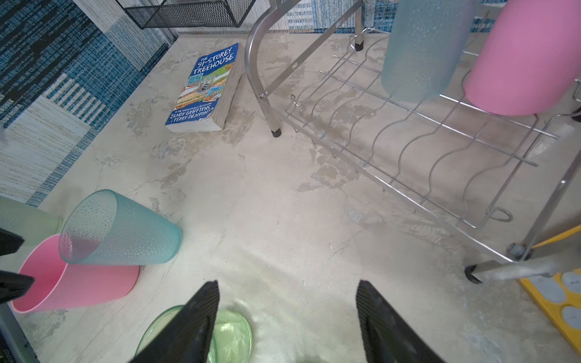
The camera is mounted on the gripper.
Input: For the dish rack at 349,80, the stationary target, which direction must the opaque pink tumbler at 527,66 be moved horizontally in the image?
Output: left
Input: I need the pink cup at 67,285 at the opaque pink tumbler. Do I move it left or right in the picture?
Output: right
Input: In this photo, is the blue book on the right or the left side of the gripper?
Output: left
